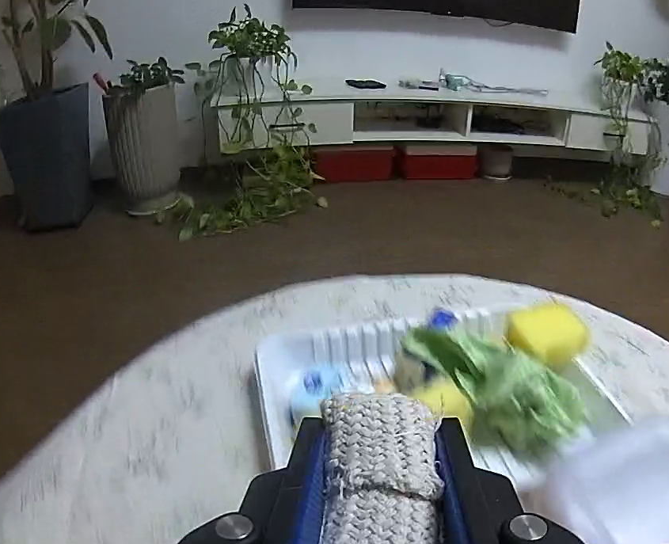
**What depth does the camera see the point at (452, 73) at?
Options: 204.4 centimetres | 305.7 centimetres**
204.4 centimetres

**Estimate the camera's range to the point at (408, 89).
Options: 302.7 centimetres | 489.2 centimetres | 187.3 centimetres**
187.3 centimetres

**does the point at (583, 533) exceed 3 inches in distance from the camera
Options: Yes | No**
Yes

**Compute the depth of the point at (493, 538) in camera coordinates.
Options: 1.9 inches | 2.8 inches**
2.8 inches

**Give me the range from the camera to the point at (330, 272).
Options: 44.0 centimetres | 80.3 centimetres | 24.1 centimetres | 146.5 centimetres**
146.5 centimetres

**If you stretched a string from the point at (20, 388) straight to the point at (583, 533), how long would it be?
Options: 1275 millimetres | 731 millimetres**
1275 millimetres

